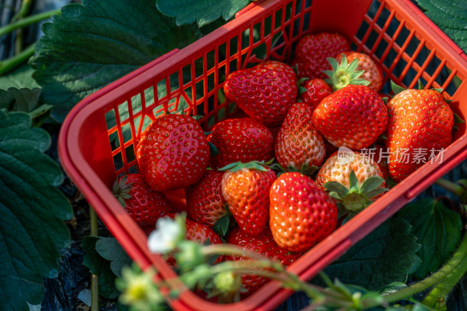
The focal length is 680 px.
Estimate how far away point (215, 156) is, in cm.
38.6
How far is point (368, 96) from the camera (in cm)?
36.2
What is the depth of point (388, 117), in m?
0.38
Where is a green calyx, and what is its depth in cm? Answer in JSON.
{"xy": [355, 192], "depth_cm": 34.2}
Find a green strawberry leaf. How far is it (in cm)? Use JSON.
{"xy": [379, 258], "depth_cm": 38.8}
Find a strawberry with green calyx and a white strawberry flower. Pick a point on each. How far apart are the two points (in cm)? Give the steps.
Strawberry with green calyx: pixel (417, 129), depth ≈ 36.0 cm
White strawberry flower: pixel (166, 234), depth ≈ 24.5 cm
Difference across the image ≈ 12.8 cm
Depth difference = 36.0 − 24.5 = 11.5 cm
Total distance = √(difference across the image² + depth difference²) = √(12.8² + 11.5²) = 17.2 cm
